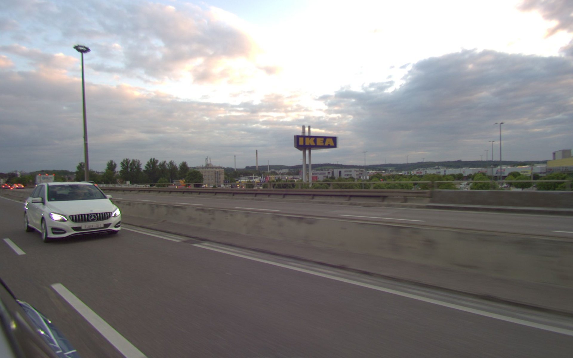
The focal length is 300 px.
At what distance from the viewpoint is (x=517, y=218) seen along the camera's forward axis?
30.1ft

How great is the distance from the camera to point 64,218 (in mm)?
8643

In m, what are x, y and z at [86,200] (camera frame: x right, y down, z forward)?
(-6.25, 0.71, 9.53)

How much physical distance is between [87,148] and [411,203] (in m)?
74.8

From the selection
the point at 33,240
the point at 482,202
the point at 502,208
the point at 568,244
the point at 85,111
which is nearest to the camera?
the point at 568,244

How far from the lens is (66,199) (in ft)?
30.5

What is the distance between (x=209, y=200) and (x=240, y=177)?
49.8 m

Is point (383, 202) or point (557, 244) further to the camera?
point (383, 202)

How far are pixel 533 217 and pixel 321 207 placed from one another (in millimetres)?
7795

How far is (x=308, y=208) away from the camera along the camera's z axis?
1381 centimetres

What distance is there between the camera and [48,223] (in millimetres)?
8451

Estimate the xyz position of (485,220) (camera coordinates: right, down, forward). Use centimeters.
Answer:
(609, 122, 893)

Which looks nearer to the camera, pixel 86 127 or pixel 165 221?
pixel 165 221

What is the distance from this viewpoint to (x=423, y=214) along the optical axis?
10330 mm

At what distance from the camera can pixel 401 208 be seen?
13.2 meters

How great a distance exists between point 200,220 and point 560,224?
394 inches

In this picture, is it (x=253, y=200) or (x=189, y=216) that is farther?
(x=253, y=200)

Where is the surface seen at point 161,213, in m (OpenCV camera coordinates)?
(-4.32, 1.23, 10.67)

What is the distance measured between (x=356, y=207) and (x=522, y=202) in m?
6.28

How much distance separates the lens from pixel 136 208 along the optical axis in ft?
39.6

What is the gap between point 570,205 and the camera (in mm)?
10452

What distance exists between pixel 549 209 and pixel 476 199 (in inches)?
92.3

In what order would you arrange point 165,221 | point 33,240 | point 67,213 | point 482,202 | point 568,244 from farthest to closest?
point 482,202 > point 165,221 > point 67,213 > point 33,240 > point 568,244
